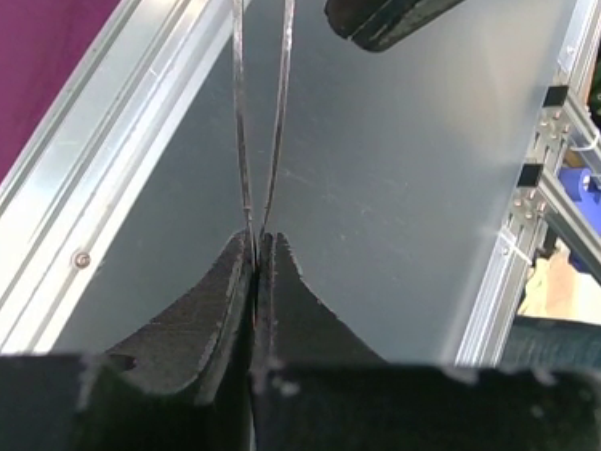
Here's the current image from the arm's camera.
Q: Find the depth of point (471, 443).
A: 3.2 cm.
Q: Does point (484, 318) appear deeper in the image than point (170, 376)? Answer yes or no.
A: Yes.
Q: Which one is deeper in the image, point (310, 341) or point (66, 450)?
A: Point (310, 341).
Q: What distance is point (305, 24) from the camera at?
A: 51.2 cm.
